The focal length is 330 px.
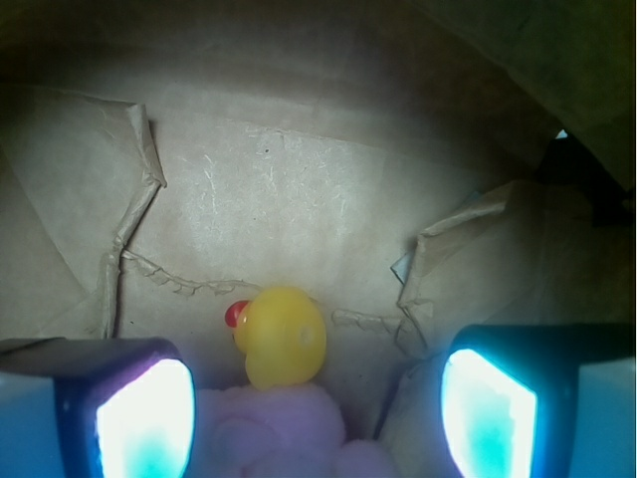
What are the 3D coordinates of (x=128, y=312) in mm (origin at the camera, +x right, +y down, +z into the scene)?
(-64, 25, 118)

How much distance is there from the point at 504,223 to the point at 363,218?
0.052 meters

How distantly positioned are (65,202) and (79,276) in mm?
28

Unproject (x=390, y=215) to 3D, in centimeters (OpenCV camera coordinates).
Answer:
(3.3, -1.1, 12.2)

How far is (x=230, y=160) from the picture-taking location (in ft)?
0.401

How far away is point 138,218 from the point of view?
119 mm

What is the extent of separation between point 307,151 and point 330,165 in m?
0.010

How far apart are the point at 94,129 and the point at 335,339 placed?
0.120m

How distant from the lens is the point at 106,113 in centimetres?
12.0

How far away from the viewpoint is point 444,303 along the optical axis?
118 mm

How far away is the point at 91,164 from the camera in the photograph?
0.391ft

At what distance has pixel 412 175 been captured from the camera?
0.405 feet

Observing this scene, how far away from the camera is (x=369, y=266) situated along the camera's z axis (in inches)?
4.76

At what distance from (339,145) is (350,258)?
0.042 m

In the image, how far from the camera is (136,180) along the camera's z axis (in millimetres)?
120

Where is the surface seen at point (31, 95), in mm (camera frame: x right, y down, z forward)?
(-107, -59, 118)

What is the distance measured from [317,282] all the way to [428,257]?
4.2 centimetres

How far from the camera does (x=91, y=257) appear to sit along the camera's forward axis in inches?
4.64
